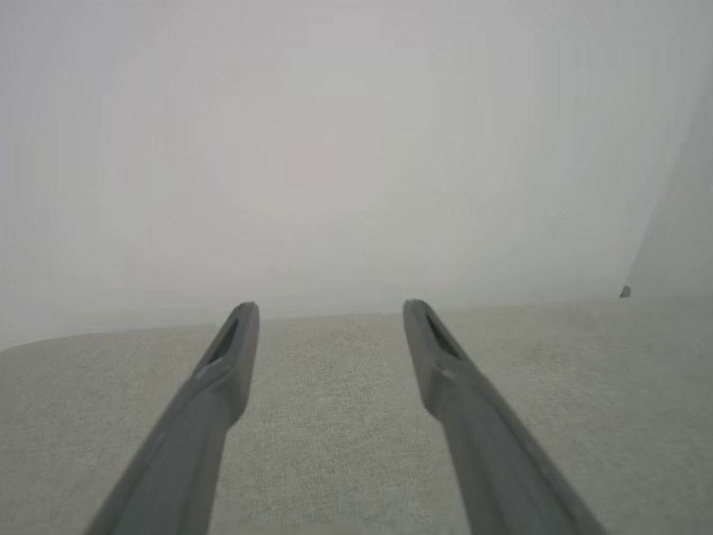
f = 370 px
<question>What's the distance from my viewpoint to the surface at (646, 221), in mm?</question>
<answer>I'd estimate 679 mm.</answer>
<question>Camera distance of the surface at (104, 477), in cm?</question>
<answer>Roughly 22.2 cm.</answer>
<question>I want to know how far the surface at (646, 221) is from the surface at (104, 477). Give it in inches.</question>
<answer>That's roughly 33.6 in.</answer>
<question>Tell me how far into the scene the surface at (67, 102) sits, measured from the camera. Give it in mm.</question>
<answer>I'd say 374 mm.</answer>
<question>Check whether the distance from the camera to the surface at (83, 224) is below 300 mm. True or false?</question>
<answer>false</answer>
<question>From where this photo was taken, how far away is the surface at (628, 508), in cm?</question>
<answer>Close to 22.0 cm.</answer>
